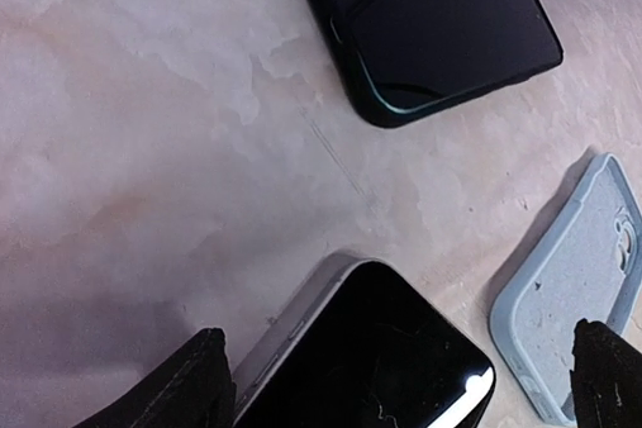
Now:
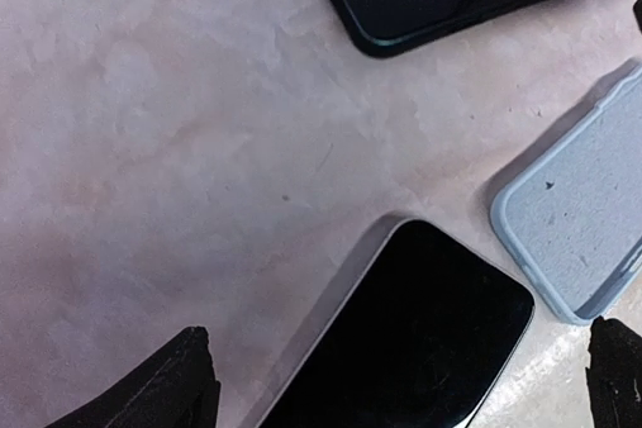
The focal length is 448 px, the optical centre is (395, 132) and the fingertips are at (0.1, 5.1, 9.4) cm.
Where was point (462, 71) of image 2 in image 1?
[460, 152]
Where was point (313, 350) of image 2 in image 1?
out of view
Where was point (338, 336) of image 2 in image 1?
out of view
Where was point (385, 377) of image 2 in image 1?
out of view
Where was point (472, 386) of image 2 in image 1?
out of view
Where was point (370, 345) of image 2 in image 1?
out of view
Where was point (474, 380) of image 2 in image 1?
out of view
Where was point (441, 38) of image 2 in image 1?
[444, 110]
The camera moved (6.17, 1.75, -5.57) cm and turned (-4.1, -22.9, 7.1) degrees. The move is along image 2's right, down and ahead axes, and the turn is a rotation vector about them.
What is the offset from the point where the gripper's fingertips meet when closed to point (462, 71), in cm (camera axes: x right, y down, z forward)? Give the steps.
Match in image 1: (460, 152)
Lens distortion: small
Corrected for the turn = (460, 152) rotated by (4.1, 22.9, -7.1) degrees = (666, 98)
Shift in x = 666 - 462 = 204 px
Pixels from centre = 666 - 395 = 271 px
Depth = (focal length * move right - pixels from centre * move ahead) / shift = (448 * 6.17 - 271 * (-5.57)) / 204 = (2764.16 - (-1509.47)) / 204 = 4273.63 / 204 = 20.9 cm
Right of the camera = (x - centre x) * depth / focal length = (462 - 395) * 20.9 / 448 = 3.1 cm
Down from the camera = (y - centre y) * depth / focal length = (71 - 132) * 20.9 / 448 = -2.8 cm
Offset = (right, down, depth) - fingertips = (3.1, -2.8, 20.9) - (0.1, 5.1, 9.4) = (3.0, -7.9, 11.5) cm
If I closed now, would that point be between the fingertips? no
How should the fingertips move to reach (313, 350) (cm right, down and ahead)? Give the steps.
Match in image 1: out of view, so can't triangulate
Depth: about 15.0 cm
Right of the camera: about -3.0 cm
Down from the camera: about 8.0 cm
Offset = (right, down, depth) - fingertips = (-3.0, 8.0, 15.0) - (0.1, 5.1, 9.4) = (-3.1, 2.9, 5.6) cm
If I closed now, would that point be between the fingertips? no
